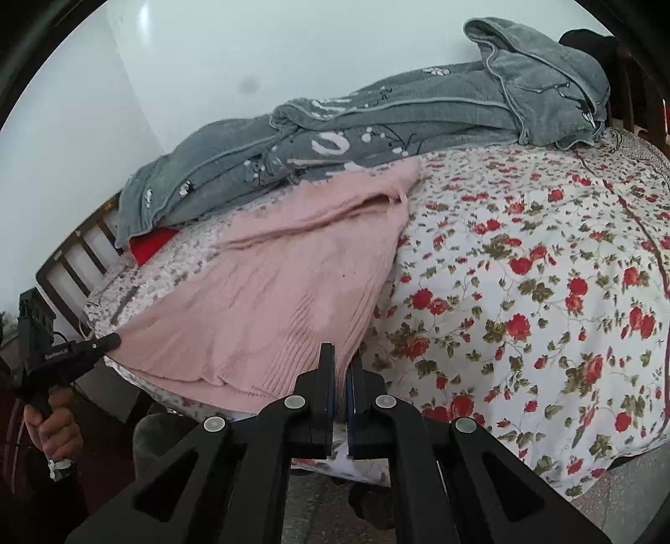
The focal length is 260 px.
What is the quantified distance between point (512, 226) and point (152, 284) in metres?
0.77

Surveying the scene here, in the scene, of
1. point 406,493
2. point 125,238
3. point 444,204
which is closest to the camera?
point 406,493

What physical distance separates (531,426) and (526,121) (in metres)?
0.58

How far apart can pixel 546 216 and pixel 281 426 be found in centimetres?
30.7

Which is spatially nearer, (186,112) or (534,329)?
(534,329)

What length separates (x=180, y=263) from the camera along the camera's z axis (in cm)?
58.8

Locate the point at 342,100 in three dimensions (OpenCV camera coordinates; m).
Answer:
(0.008, -0.555, 0.633)

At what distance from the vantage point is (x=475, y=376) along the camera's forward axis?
16.3cm

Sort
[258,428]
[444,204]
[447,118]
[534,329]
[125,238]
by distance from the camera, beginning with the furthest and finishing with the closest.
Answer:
[125,238] > [447,118] > [444,204] > [534,329] > [258,428]

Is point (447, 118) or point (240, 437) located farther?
point (447, 118)

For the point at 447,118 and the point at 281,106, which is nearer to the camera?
the point at 447,118

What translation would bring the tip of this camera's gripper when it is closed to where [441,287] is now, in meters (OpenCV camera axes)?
(0.086, -0.035, 0.080)

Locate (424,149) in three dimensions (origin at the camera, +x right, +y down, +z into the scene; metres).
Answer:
(0.194, -0.311, 0.511)

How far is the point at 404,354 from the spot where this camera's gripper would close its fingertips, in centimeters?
8.3

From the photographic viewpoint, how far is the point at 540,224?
207 millimetres

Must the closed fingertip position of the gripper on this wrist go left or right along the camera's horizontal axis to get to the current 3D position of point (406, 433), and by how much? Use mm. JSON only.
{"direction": "right", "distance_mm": 18}

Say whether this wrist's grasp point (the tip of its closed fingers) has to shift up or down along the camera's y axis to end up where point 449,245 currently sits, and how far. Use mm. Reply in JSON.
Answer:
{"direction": "up", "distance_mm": 77}

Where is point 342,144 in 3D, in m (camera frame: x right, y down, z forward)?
(0.005, -0.342, 0.564)

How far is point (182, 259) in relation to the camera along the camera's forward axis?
60.6 cm

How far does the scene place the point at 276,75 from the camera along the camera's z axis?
71.4 cm

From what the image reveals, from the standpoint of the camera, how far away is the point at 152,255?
85.9cm

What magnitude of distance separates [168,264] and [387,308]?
690mm

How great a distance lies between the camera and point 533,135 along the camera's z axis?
0.37 meters

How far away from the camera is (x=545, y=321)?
5.91 inches

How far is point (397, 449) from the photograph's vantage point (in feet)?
0.19

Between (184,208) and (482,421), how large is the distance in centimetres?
98.0

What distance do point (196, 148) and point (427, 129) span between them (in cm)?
71.8
